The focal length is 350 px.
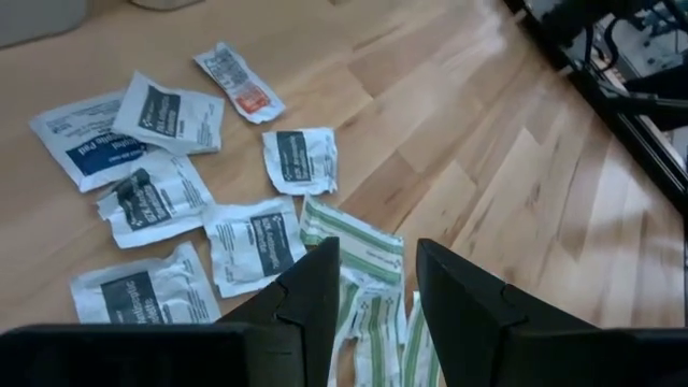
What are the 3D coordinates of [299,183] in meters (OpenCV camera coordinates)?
(-0.031, -0.009, 0.233)

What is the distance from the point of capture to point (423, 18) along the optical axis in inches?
15.43

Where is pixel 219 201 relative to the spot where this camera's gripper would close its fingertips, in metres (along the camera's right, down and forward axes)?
(-0.084, -0.016, 0.095)

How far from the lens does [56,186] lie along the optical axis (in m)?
0.17

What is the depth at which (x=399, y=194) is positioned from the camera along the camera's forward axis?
0.28 metres

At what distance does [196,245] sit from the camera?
0.19 m

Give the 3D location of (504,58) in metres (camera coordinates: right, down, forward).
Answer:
(0.208, -0.182, 0.455)

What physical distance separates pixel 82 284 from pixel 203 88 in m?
0.13

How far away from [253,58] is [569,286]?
1.167 ft

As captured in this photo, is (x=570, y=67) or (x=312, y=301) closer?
(x=312, y=301)

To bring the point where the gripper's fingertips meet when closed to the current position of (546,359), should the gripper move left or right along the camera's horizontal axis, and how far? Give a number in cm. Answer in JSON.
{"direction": "right", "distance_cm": 1.8}

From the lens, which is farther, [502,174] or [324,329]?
[502,174]

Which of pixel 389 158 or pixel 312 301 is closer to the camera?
pixel 312 301

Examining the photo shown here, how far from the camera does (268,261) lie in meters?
0.20

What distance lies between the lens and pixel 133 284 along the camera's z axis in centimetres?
16.6

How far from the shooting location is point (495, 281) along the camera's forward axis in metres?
0.07

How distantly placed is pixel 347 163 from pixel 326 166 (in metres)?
0.02

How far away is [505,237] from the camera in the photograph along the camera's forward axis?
32.1 centimetres

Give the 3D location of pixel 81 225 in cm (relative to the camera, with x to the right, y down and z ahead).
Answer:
(-12.8, 1.4, 16.7)

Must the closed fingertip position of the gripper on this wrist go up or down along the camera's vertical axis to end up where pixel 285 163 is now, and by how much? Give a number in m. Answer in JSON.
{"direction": "up", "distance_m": 0.041}

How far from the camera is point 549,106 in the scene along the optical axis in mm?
469

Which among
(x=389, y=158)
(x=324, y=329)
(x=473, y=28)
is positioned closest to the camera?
(x=324, y=329)

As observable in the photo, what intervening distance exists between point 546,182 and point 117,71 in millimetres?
412

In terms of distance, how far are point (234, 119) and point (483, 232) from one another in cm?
22.6

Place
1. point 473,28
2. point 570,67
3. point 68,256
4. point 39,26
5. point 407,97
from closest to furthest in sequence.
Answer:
point 68,256 → point 39,26 → point 407,97 → point 473,28 → point 570,67

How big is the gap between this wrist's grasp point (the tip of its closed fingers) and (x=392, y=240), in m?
0.15

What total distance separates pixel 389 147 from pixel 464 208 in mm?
88
